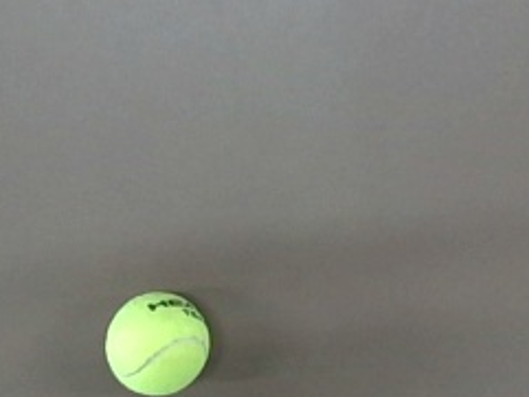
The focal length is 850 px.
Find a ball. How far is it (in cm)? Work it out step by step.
Pixel: (156, 343)
Edge pixels: (104, 344), (211, 344)
Size in pixels = 211 - 104 = 107 px
Physical size ≈ 7.0 cm
Depth = focal length · physical size / size in pixels = 850 · 7.0 / 107 = 55.6 cm
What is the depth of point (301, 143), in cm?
57.6
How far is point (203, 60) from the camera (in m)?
0.569
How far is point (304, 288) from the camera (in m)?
0.588
